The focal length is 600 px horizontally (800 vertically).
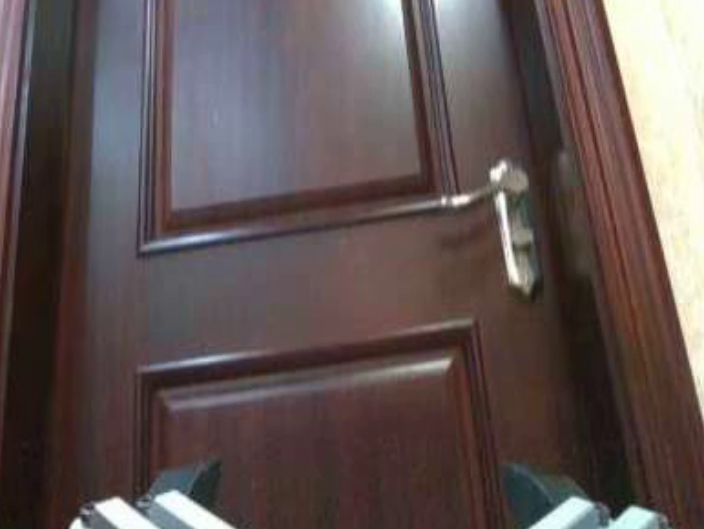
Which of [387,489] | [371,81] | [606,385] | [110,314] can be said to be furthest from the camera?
[371,81]

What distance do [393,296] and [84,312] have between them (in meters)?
0.41

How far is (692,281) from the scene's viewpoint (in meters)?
0.66

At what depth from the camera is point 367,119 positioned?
2.783 feet

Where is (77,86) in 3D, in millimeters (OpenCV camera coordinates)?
(-416, -202, 884)

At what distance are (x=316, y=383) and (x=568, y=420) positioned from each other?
306 mm

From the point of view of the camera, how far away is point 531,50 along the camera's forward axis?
2.642 ft

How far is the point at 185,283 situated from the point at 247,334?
10.3 centimetres

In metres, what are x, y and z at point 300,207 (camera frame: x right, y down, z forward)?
(-0.072, -0.059, 0.812)

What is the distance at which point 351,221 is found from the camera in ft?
2.63

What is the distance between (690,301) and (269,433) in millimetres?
493

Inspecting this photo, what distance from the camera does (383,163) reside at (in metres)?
0.83

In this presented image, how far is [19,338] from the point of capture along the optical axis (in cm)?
68.3

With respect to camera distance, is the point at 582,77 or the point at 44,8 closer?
the point at 582,77

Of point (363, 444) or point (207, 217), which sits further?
point (207, 217)

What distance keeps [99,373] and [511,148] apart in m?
0.59

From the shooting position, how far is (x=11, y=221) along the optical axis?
701mm

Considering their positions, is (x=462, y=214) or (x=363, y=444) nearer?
(x=363, y=444)

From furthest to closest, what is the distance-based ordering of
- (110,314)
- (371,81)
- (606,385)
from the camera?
(371,81)
(110,314)
(606,385)

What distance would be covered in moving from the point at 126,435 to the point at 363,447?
0.30 meters

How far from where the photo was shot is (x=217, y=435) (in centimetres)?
72.6

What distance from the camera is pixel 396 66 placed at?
87.2 cm

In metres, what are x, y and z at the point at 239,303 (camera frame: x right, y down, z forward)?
(-0.148, 0.039, 0.774)
